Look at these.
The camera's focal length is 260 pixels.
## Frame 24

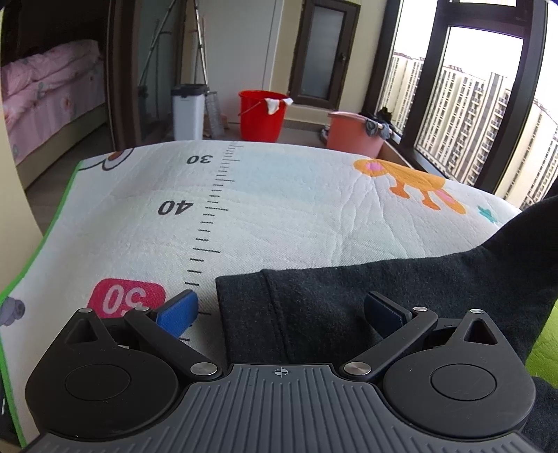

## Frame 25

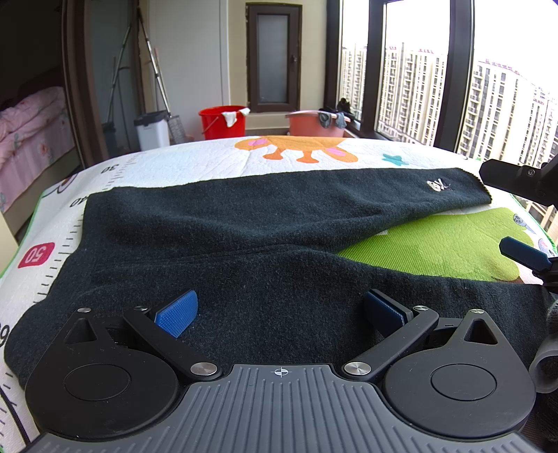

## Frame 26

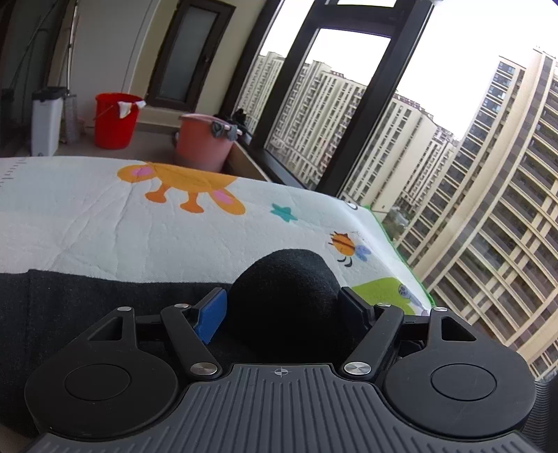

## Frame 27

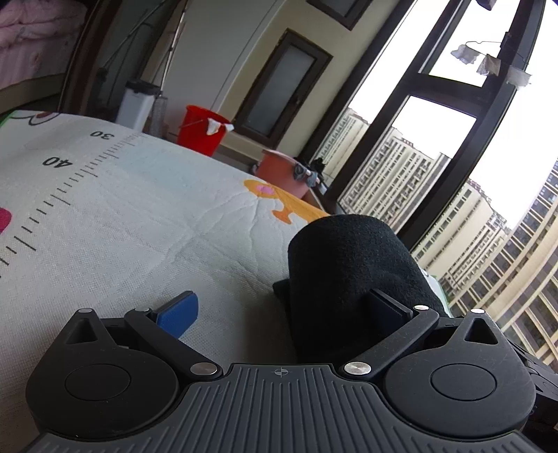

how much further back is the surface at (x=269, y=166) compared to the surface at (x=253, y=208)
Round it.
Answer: 1.26 m.
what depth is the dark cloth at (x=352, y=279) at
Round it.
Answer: 0.14 m.
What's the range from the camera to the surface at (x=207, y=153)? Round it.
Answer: 1.67 m.
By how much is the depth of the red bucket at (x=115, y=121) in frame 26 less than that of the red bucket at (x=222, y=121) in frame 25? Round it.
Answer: 0.32 m.
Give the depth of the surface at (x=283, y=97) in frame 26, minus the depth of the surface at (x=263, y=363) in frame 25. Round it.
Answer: 1.30 m.
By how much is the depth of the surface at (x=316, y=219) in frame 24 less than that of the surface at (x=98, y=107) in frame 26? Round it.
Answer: 0.96 m.
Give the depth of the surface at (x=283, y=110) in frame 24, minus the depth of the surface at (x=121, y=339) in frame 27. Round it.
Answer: 1.50 m.
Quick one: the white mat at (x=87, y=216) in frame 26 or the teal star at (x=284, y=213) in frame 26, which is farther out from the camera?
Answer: The teal star.
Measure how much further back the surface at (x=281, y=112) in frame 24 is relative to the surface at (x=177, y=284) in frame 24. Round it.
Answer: 1.41 m.
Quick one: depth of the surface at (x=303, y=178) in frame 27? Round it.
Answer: 1.52 m.
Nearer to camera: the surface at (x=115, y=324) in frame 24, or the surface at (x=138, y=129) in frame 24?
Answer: The surface at (x=115, y=324) in frame 24.
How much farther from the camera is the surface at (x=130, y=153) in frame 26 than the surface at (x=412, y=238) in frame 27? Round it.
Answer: 0.41 m.
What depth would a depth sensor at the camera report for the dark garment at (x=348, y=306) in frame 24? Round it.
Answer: 0.15 m.
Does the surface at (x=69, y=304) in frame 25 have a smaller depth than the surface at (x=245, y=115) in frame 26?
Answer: Yes.
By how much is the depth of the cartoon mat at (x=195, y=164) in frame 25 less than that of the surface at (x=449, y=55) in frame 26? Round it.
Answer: 0.34 m.
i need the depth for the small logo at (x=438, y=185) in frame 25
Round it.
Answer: 0.29 m.
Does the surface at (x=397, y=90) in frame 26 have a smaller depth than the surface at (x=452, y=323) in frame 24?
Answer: No.
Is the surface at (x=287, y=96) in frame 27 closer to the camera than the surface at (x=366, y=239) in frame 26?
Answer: No.
